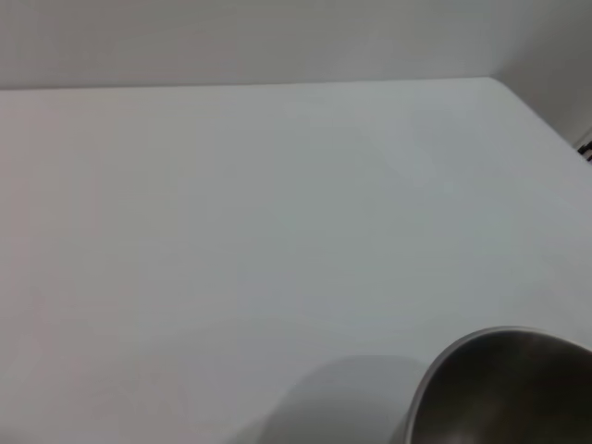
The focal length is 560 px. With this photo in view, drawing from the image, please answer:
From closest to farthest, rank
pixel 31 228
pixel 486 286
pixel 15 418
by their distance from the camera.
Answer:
pixel 15 418 < pixel 31 228 < pixel 486 286

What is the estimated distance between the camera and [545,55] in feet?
2.355

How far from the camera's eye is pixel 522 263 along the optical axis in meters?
0.468

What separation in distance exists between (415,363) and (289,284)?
0.097m

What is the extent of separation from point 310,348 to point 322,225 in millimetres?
108

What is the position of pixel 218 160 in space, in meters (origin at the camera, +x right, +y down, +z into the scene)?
(-0.056, -0.051, 0.446)

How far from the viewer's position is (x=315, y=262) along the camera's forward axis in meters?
0.403

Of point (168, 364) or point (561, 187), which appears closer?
point (168, 364)

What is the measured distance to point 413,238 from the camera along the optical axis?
44.9 centimetres

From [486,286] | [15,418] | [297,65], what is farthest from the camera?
[297,65]

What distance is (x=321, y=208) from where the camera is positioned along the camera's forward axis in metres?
0.441

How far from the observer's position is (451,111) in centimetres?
60.9

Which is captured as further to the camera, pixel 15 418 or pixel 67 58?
pixel 67 58

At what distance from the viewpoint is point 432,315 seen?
0.400 metres

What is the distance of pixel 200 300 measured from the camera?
0.355 metres

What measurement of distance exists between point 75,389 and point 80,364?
0.046 feet

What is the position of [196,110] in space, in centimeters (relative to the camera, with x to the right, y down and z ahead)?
(-7.9, -9.7, 47.8)

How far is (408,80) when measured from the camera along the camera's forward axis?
0.628m

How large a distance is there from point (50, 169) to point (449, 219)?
0.312 m

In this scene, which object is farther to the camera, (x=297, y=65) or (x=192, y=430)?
(x=297, y=65)

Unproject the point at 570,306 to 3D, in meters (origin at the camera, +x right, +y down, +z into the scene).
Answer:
(0.223, 0.065, 0.452)

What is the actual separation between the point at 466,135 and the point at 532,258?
6.34 inches

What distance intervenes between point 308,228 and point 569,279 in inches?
9.00
